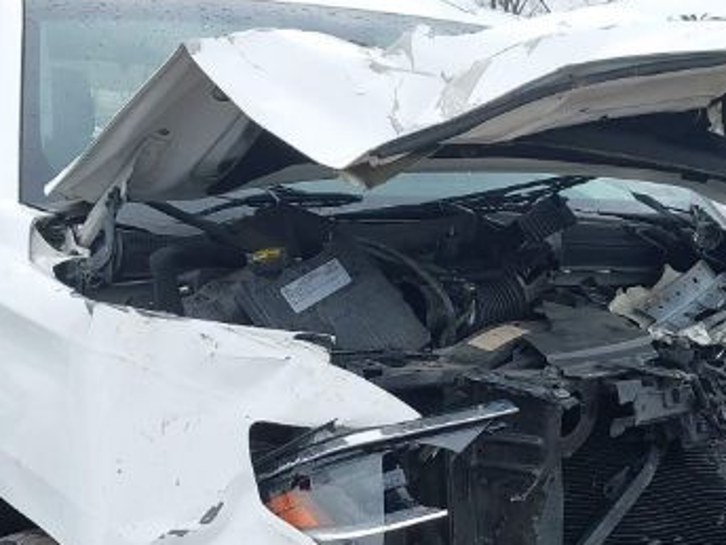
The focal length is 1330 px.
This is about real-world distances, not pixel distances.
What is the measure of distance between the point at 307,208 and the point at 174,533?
1154 mm

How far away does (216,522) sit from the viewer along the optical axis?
206 cm

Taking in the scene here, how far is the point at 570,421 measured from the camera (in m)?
2.49

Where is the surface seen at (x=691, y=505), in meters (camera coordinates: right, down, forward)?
(0.64, 0.46, 2.54)

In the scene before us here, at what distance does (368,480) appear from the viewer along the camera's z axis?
83.2 inches

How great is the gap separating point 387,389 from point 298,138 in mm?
452

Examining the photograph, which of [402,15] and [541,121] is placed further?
[402,15]

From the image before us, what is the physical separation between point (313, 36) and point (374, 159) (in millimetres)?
353

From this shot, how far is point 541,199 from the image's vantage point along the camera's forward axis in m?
3.30

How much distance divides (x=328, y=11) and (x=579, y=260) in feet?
3.48

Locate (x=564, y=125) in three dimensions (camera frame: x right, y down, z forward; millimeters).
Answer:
(379, -275, 2501)

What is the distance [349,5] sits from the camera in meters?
3.86

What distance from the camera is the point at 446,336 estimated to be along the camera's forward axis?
2665 mm

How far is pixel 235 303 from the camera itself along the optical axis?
99.3 inches

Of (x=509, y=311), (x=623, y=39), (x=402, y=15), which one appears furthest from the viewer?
(x=402, y=15)

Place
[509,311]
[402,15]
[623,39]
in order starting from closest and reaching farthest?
[623,39], [509,311], [402,15]

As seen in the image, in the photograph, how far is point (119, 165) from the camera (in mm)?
2688

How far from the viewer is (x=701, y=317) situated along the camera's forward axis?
284cm

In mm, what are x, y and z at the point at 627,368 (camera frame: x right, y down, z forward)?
(494, 178, 2445)

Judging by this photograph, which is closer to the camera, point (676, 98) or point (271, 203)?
point (676, 98)

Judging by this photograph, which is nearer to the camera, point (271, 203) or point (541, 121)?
point (541, 121)

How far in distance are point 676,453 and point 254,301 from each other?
870 mm

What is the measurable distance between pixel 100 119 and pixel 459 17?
1322 millimetres
